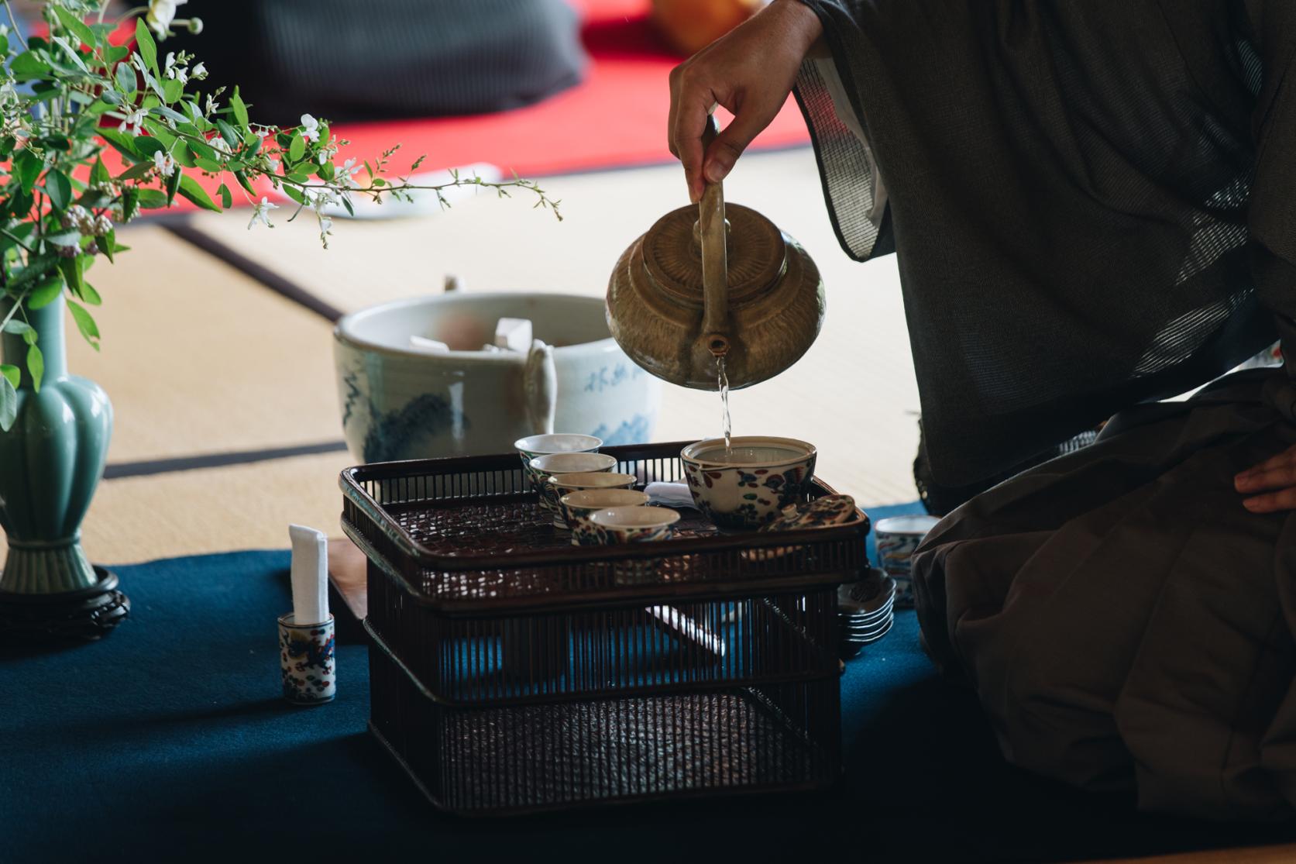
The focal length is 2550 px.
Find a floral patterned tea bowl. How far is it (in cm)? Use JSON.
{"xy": [748, 477], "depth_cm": 168.8}
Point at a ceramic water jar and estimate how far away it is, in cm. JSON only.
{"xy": [483, 380], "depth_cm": 206.2}
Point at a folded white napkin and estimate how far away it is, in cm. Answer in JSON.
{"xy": [309, 575], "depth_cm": 185.9}
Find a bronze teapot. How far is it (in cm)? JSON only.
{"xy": [714, 296], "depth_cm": 180.6}
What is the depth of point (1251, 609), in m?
1.718
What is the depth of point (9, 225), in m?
1.899
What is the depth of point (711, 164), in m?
1.770
